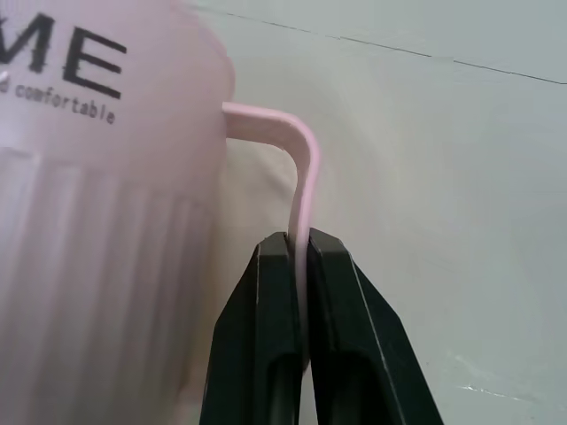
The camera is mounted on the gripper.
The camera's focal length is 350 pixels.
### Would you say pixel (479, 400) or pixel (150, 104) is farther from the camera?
Pixel (479, 400).

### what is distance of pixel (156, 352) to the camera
About 7.2 cm.

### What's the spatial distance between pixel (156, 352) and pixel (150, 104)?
About 5.2 cm.

